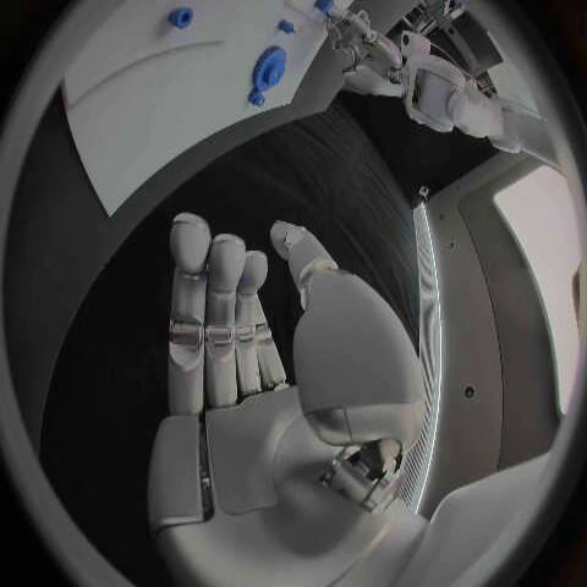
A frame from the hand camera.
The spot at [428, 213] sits 2.0 metres from the camera.
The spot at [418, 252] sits 2.0 metres from the camera.
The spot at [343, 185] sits 1.1 metres from the camera.
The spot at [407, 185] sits 2.1 metres from the camera.
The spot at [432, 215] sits 1.9 metres from the camera.
